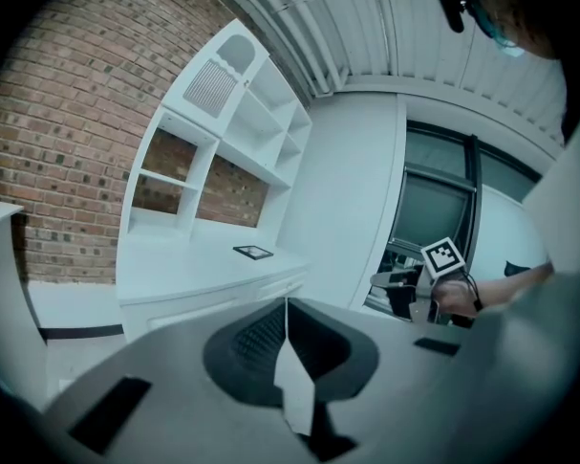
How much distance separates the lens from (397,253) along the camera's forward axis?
4.067 ft

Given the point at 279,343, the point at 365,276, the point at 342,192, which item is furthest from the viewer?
the point at 342,192

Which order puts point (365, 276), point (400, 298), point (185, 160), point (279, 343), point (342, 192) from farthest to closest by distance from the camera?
point (342, 192) > point (365, 276) > point (185, 160) > point (400, 298) > point (279, 343)

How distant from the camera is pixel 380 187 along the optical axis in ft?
3.661

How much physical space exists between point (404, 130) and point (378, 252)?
4.077ft

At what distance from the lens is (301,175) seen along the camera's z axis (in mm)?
1438

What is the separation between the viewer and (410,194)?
1.249 meters

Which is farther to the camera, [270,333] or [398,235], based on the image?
[398,235]

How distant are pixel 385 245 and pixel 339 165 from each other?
840 mm

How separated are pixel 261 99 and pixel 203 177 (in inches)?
33.25

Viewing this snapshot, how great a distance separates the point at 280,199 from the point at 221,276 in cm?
89.6

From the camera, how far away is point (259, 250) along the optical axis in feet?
2.826

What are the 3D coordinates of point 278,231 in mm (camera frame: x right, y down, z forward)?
(-95, -8, 1186)

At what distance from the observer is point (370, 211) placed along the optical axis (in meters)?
1.145

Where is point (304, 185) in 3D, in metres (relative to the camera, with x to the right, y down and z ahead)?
(0.147, -0.478, 1.418)

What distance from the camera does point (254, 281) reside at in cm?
50.8

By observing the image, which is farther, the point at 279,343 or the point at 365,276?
the point at 365,276

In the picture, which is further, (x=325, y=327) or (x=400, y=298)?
(x=400, y=298)

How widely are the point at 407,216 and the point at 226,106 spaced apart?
173.9 centimetres

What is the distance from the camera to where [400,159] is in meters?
1.043

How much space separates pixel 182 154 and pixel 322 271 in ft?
4.505

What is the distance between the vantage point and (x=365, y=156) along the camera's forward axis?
3.882 feet

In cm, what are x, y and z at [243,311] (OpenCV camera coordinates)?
(-3.0, 5.2, 8.4)
